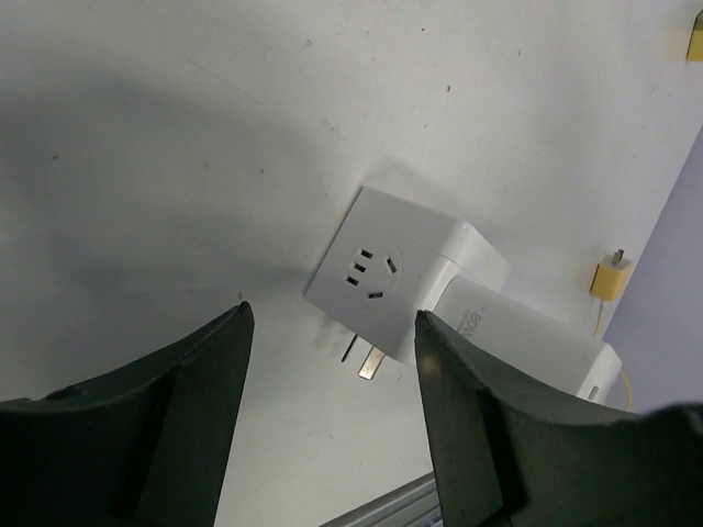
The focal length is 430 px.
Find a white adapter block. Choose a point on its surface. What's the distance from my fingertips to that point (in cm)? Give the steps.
Where the fingertips would meet: at (332, 317), depth: about 14.9 cm
White adapter block: at (397, 251), depth: about 17.1 cm
Forward = object depth - fingertip depth = 17.1 - 14.9 = 2.2 cm
Right of the fingertips: about 2.5 cm
Down from the fingertips: about -2.3 cm
Straight-line distance = sqrt(forward^2 + right^2 + down^2) = sqrt(2.2^2 + 2.5^2 + (-2.3)^2) = 4.0 cm
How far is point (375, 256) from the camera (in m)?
0.177
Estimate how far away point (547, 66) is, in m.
0.269
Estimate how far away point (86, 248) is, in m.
0.129
